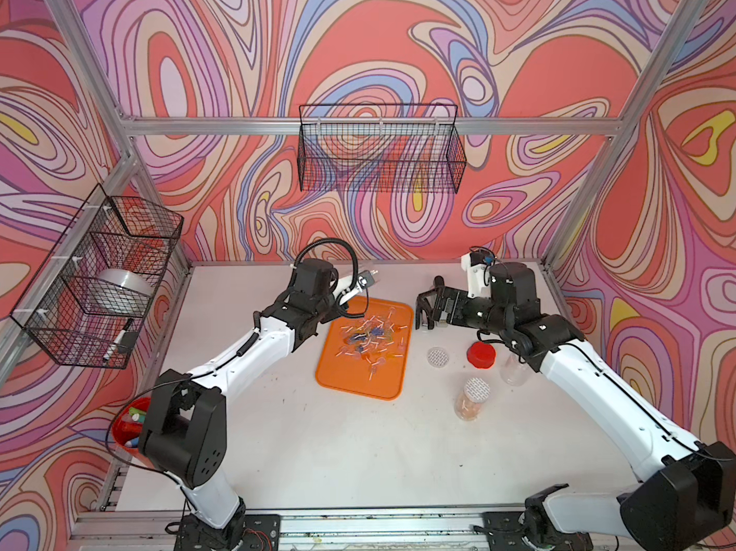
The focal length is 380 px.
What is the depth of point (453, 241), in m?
1.203
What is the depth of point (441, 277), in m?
1.116
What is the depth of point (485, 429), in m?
0.897
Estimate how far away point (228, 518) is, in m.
0.634
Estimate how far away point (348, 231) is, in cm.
117.9
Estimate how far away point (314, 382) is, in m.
0.960
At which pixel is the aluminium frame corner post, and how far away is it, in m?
(591, 181), 1.021 m
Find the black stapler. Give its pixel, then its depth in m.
(421, 322), 1.058 m
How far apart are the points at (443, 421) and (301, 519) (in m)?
0.381
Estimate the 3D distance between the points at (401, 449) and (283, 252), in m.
0.703
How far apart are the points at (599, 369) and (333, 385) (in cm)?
59.6
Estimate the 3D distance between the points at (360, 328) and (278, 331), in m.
0.475
